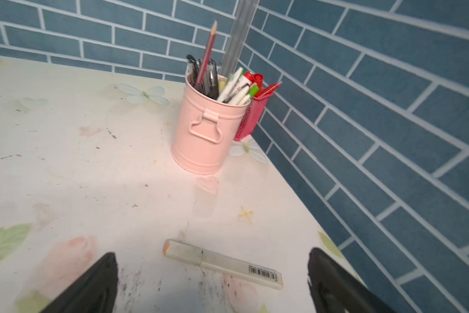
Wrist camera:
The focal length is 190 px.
- the barcode seen at (x=263, y=273) offset from the jaw tips along pointing direction: 7.1 cm
- required lateral move for the barcode seen at (x=263, y=273): right
